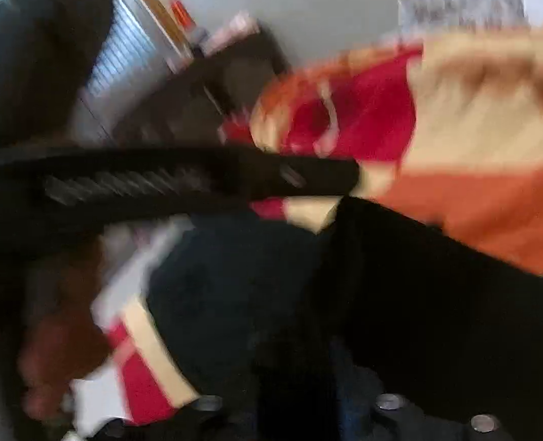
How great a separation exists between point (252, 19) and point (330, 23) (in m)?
0.528

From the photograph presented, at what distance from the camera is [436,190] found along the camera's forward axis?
0.227 meters

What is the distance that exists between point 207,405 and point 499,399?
0.116 m

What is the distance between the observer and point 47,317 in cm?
7.8

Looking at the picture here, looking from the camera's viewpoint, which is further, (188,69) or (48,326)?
(188,69)

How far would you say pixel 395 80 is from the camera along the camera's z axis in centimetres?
32.1

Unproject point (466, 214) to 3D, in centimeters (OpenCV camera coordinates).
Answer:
(13.4, -0.8, 18.7)

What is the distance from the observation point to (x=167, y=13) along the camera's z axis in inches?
75.46

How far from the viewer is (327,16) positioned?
127.0cm

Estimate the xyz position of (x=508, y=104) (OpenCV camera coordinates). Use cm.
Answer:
(20.9, -11.5, 21.0)

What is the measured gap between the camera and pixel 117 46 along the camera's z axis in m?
1.853

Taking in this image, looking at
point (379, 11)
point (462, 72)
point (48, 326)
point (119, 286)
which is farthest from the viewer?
point (119, 286)

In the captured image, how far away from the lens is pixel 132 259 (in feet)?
6.849

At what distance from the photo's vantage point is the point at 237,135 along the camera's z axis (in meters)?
1.664

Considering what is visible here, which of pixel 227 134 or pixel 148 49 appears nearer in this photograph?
pixel 227 134

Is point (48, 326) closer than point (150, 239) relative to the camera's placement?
Yes

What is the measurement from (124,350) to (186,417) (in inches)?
11.13

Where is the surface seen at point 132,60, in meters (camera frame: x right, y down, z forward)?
(-1.030, -1.220, 1.946)

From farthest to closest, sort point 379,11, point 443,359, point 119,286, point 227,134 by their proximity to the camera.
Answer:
point 119,286 → point 227,134 → point 379,11 → point 443,359

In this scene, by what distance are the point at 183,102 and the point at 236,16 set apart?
28.36 inches

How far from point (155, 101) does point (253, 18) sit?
78.3 centimetres

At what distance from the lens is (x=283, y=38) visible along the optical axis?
156.0 centimetres

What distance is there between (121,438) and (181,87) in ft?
5.248
